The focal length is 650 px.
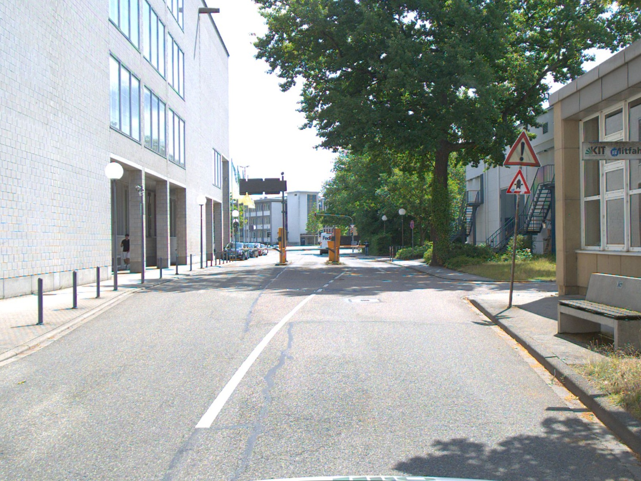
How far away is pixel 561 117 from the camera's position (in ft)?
53.0

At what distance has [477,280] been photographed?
2395cm

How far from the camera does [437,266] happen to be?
110 ft

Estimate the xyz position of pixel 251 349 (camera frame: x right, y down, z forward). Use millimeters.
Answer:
(-949, 1429, 8988)

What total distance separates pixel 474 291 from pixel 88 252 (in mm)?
13931

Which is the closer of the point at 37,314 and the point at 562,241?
the point at 37,314

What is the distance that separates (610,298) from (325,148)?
24590 millimetres

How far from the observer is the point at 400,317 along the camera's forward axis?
503 inches

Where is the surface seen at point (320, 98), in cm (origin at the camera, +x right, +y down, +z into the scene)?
(2, -759, 3622)

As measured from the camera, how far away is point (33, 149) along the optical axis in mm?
19521

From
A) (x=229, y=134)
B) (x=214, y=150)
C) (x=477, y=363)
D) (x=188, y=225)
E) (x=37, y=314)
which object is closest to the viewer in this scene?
(x=477, y=363)

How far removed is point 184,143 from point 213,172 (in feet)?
38.6

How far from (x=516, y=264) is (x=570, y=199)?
1363cm

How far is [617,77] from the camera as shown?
1301cm

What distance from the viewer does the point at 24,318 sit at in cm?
1365

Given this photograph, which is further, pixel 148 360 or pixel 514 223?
pixel 514 223

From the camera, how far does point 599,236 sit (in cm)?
1557

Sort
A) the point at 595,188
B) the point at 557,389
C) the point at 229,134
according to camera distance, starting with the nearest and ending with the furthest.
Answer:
1. the point at 557,389
2. the point at 595,188
3. the point at 229,134

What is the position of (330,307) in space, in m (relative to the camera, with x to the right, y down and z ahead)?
(0.24, 1.46, 14.86)

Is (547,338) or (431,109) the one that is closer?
(547,338)

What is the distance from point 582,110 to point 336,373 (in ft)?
34.4

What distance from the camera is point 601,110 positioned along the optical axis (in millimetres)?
14864

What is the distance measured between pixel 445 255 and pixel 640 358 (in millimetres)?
27755
